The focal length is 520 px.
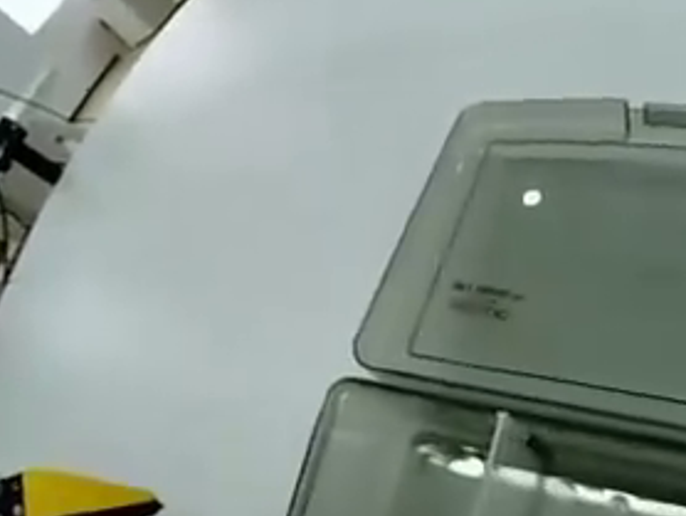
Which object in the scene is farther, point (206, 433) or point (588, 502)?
point (206, 433)

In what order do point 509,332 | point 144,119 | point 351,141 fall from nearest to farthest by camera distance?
point 509,332 < point 351,141 < point 144,119

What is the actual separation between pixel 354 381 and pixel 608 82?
18.0 centimetres

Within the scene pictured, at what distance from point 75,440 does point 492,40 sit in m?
0.36

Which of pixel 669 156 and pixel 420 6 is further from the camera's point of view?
pixel 420 6

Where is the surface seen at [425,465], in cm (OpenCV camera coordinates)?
(2.7, 7.0, 16.5)

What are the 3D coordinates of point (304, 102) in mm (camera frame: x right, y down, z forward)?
(-28, -105, 342)

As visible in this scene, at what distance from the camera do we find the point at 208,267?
0.30 meters

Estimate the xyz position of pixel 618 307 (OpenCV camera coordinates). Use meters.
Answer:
(0.077, 0.012, 0.132)

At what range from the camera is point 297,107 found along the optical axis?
34.3cm

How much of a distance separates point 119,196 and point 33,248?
229 mm

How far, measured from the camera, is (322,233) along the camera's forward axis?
259 millimetres

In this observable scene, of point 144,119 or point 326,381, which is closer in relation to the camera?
point 326,381

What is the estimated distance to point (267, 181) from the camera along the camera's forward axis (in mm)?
313

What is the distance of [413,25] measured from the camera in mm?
327

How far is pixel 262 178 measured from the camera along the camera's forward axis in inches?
12.53

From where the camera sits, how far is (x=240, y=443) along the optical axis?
0.22m

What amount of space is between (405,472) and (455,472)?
0.061 feet

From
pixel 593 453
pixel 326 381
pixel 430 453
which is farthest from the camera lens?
pixel 326 381

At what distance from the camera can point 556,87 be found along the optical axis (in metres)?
0.23

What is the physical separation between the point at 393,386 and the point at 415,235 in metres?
0.06

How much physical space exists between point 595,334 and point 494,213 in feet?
0.20

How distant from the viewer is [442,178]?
7.43 inches
